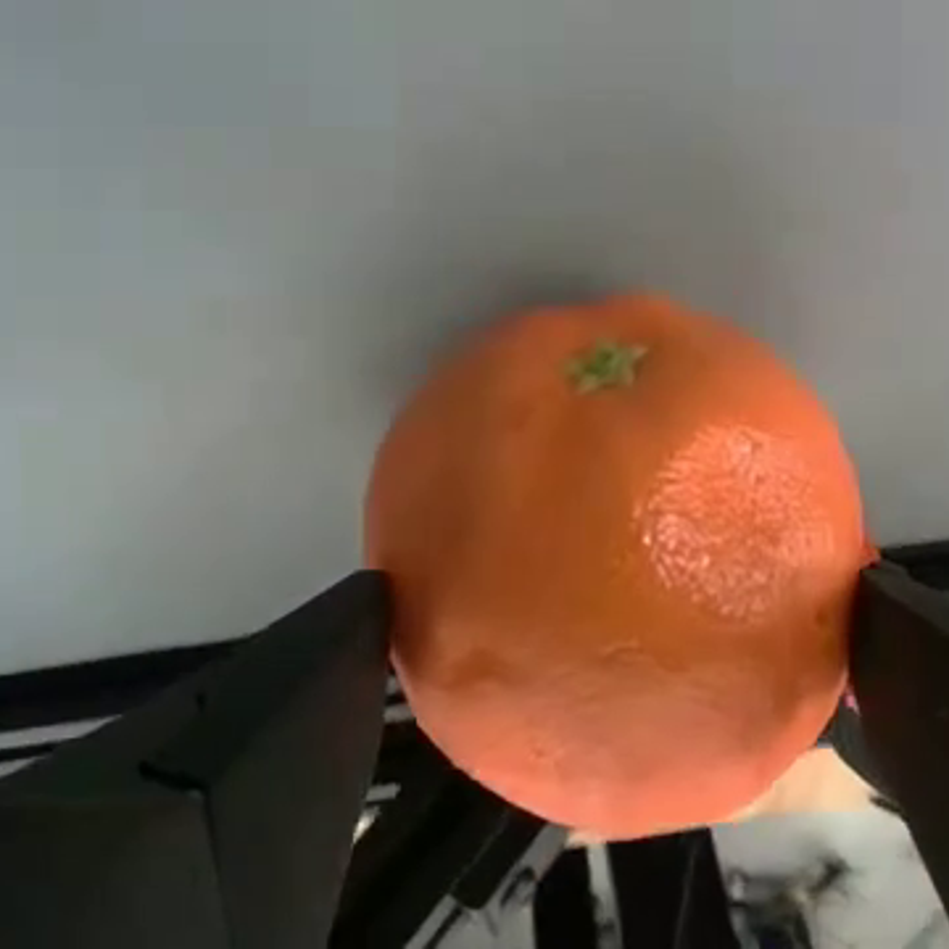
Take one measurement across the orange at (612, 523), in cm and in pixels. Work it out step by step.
Actual span ≈ 6.3 cm
Edges: (573, 307), (669, 831)
Apparent span = √((669 − 573)² + (831 − 307)²) = 533 px
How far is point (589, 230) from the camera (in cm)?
11.7
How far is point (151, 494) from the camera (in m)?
0.144
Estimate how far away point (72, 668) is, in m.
0.178
